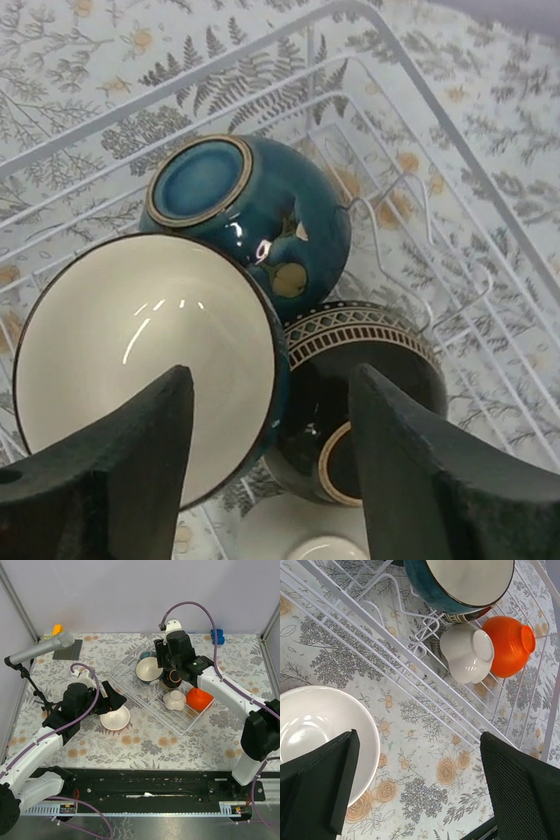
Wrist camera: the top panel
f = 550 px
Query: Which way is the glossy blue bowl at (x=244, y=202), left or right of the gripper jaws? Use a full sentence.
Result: To reach the glossy blue bowl at (x=244, y=202), the hand has to go left.
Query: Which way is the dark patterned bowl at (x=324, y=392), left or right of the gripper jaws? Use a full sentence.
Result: To reach the dark patterned bowl at (x=324, y=392), the hand has to go right.
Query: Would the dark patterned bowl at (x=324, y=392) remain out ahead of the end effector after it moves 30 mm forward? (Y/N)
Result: Y
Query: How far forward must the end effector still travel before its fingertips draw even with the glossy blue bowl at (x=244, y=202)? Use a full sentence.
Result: Only counting the approach direction, the glossy blue bowl at (x=244, y=202) is forward of the fingertip plane by 12.3 cm.
